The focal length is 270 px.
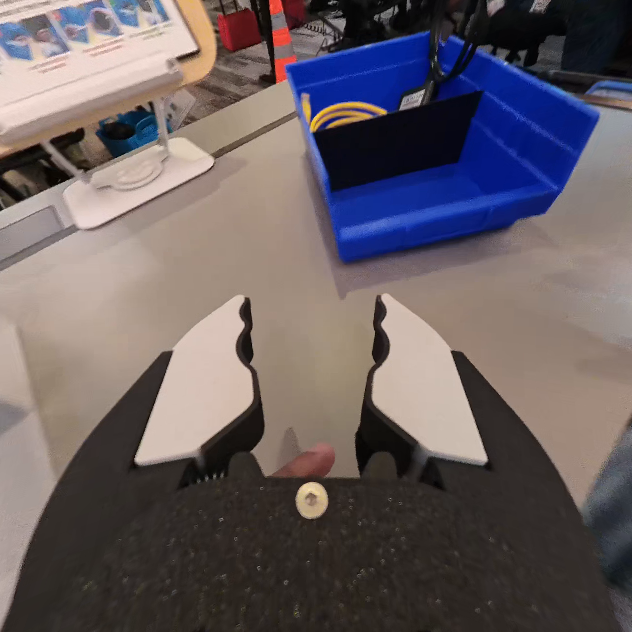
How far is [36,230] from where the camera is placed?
40.0 cm

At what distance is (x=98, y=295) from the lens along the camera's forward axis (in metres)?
0.309

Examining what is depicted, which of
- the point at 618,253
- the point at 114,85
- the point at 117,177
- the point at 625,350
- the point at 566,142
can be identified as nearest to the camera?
the point at 625,350

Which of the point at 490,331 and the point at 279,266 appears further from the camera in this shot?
the point at 279,266

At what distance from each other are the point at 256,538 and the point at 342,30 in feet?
14.797

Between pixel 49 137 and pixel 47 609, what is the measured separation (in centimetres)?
43.7

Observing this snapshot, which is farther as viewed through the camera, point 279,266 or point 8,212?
point 8,212

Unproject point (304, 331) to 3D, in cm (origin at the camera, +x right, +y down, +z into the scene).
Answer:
(-1.0, 1.5, 24.9)

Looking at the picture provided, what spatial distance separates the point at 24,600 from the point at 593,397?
286 millimetres

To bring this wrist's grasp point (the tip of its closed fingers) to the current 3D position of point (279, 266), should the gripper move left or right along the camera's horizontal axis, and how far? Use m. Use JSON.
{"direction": "left", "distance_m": 0.040}

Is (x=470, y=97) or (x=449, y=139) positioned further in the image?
(x=449, y=139)

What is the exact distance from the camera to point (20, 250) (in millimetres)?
377

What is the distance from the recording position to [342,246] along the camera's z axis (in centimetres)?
24.9

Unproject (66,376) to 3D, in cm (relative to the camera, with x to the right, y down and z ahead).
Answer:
(-23.8, 5.8, 25.4)

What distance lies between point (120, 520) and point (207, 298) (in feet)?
0.840

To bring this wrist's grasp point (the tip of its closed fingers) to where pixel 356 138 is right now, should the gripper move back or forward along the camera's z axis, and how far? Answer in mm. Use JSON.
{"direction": "forward", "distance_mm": 159}

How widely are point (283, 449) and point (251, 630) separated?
170mm

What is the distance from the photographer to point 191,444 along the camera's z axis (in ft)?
0.204

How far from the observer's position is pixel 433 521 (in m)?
0.046

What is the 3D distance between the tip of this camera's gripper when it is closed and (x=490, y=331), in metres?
0.173

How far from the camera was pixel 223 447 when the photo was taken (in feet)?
0.212

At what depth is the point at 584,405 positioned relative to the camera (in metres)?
0.188

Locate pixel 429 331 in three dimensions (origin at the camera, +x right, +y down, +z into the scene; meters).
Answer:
(0.042, 0.006, 0.099)

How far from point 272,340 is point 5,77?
1.234ft

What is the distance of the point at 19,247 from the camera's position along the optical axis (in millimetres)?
381

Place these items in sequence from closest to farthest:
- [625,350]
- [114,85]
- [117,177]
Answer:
[625,350], [114,85], [117,177]

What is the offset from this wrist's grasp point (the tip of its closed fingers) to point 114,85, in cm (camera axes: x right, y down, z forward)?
(-22.1, -24.5, 15.0)
